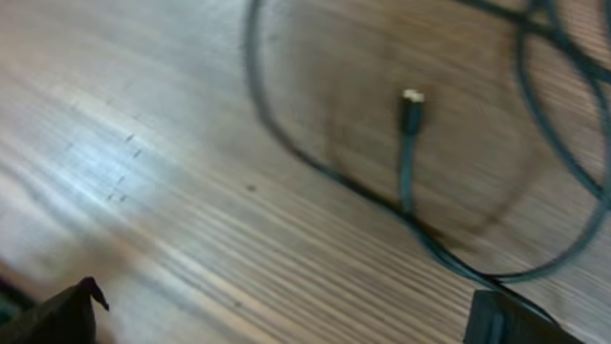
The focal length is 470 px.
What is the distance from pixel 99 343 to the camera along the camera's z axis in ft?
1.412

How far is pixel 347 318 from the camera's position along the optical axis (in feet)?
1.132

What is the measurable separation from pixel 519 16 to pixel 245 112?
0.601ft

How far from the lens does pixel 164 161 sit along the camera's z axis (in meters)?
0.360

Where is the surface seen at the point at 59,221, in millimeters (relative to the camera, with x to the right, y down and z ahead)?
(-219, 44, 408)

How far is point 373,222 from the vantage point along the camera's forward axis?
0.321 meters

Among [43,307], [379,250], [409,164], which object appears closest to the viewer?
[43,307]

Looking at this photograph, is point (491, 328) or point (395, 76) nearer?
point (491, 328)

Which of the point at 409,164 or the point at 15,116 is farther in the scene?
the point at 15,116

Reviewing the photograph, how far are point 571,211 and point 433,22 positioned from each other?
139 mm

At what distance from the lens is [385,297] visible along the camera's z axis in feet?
1.089

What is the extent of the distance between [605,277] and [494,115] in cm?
11.7

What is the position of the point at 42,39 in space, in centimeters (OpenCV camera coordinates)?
(-21.7, -10.9, 36.6)

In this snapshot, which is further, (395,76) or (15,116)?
(15,116)

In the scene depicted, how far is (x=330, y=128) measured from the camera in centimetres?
31.3

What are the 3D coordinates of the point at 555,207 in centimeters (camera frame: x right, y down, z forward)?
(14.9, 2.1, 28.4)

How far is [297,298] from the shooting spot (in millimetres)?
354

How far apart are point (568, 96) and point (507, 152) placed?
0.046m

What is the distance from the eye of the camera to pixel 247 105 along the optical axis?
1.073ft

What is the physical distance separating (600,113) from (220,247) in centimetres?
26.8

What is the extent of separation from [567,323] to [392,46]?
204mm

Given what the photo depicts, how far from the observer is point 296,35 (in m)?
0.304

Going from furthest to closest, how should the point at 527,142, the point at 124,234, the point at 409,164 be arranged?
1. the point at 124,234
2. the point at 409,164
3. the point at 527,142
